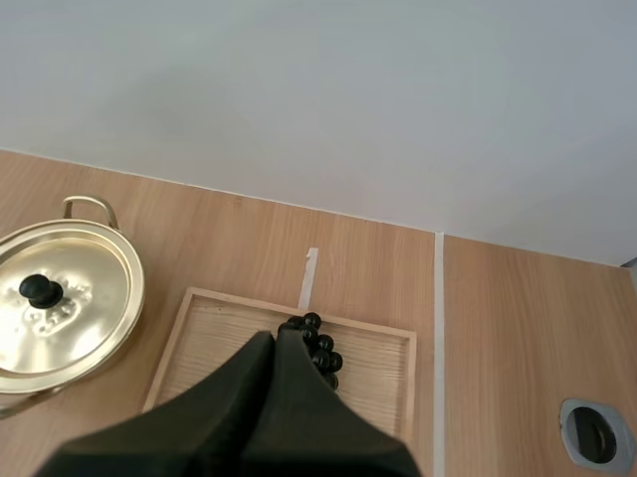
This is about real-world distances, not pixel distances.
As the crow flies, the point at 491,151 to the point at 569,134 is 69 mm.
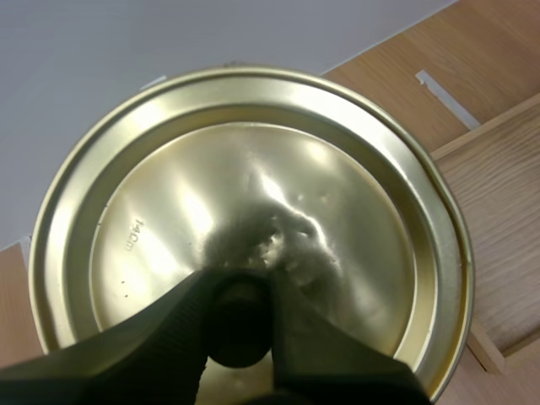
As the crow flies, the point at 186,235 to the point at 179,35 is 182 mm.
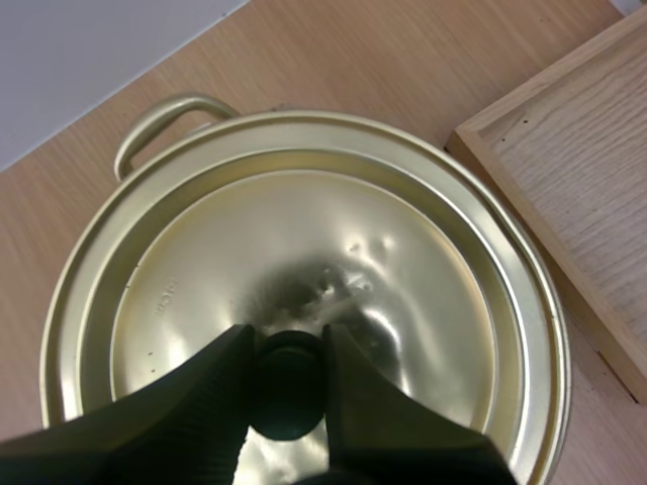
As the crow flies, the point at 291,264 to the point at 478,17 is 191 mm.
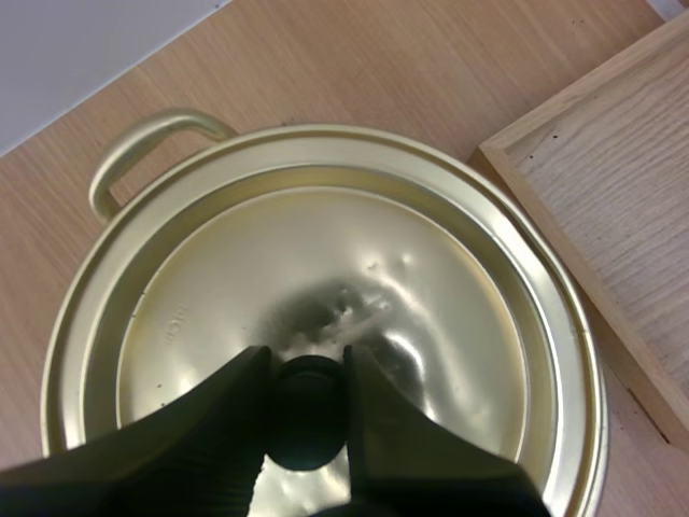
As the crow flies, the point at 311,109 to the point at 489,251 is 131 mm.
